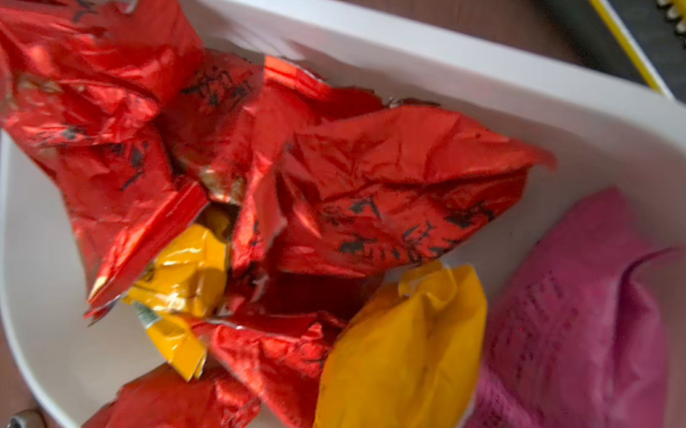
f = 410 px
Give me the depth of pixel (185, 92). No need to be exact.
6 in
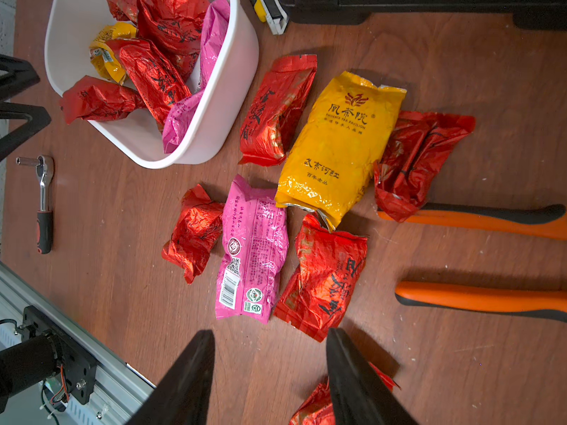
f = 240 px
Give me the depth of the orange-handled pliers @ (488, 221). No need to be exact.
6 in
